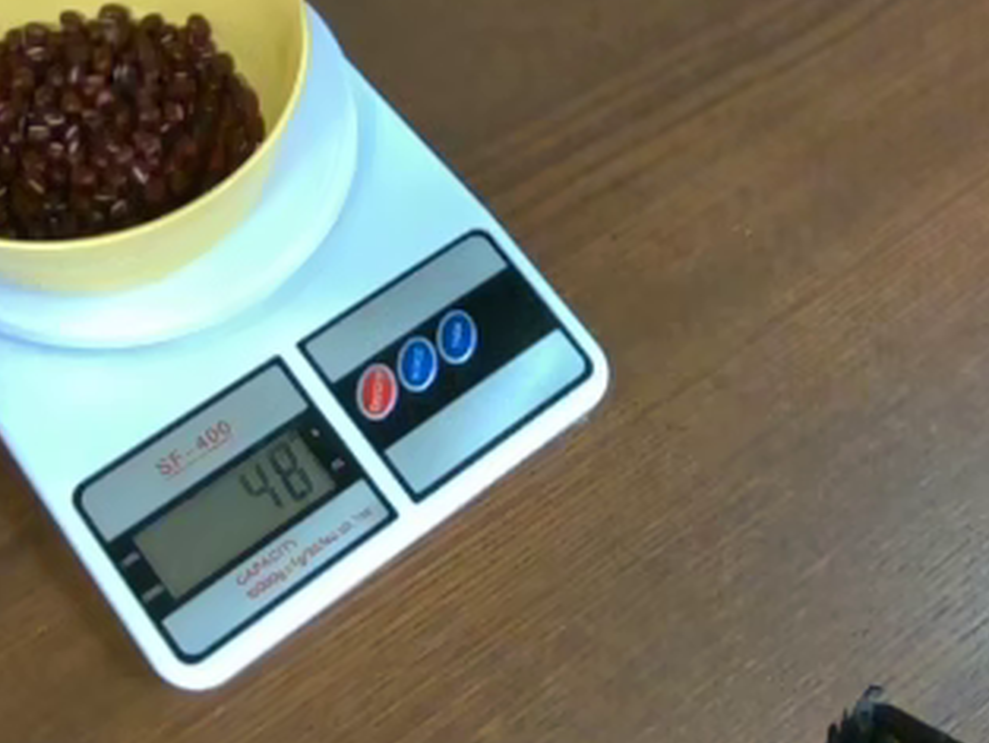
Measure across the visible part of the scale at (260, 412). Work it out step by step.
Actual size: about 15.1 cm
Opposite edges: (18, 460), (449, 172)
Size in the image = sqrt((449 - 18)^2 + (460 - 172)^2) = 518 px
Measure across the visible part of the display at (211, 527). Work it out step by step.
Actual size: about 5.2 cm
Opposite edges: (154, 568), (314, 454)
Size in the image = sqrt((314 - 154)^2 + (568 - 454)^2) = 196 px
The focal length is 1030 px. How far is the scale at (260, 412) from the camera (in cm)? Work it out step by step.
Distance = focal length * actual size / size in the image = 1030 * 15.1 / 518 = 30.0 cm
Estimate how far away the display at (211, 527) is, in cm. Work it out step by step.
Distance = focal length * actual size / size in the image = 1030 * 5.2 / 196 = 27.3 cm
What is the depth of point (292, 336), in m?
0.290
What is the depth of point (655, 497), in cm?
30.1
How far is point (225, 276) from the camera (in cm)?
28.1
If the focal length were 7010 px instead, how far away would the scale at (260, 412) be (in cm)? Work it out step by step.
Distance = focal length * actual size / size in the image = 7010 * 15.1 / 518 = 204.3 cm
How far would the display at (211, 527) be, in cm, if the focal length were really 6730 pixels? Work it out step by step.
Distance = focal length * actual size / size in the image = 6730 * 5.2 / 196 = 178.6 cm
